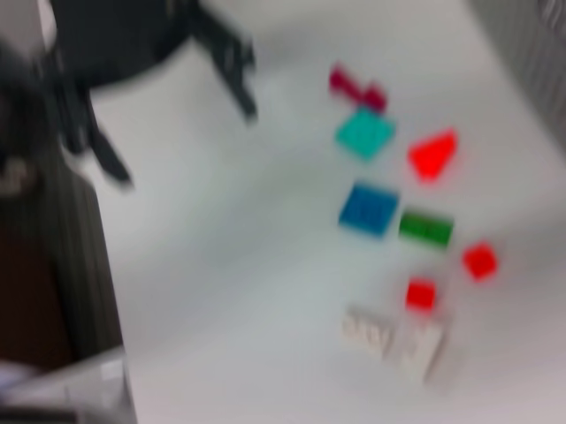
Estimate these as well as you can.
Question: To pick up the green block near (x=429, y=229), how wide is it across?
Answer: 1.6 cm

Question: To pick up the blue block near (x=368, y=211), how wide is it across?
Answer: 3.1 cm

Question: To pick up the teal block near (x=364, y=134), how wide is it across?
Answer: 3.2 cm

Question: Give me a length estimate for the green block near (x=429, y=229).
Answer: 3.1 cm

